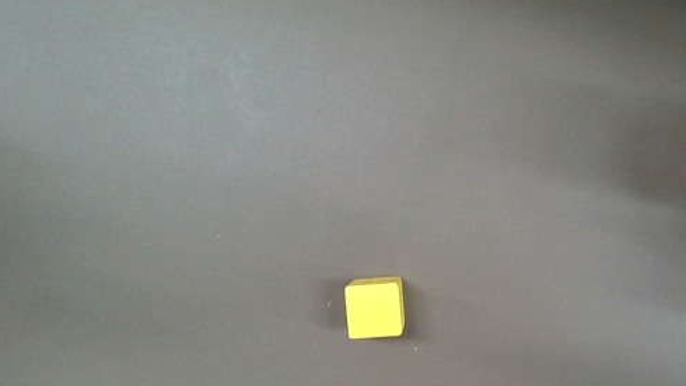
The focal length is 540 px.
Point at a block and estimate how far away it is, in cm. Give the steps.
Position in the image: (375, 313)
Opposite edges: (345, 309), (404, 305)
Apparent size = √((404 - 345)² + (309 - 305)²) = 59 px
True size ≈ 5.4 cm
Depth = focal length · true size / apparent size = 540 · 5.4 / 59 = 49.4 cm
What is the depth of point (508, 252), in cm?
53.9
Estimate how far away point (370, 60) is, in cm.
52.9
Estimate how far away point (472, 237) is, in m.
0.538
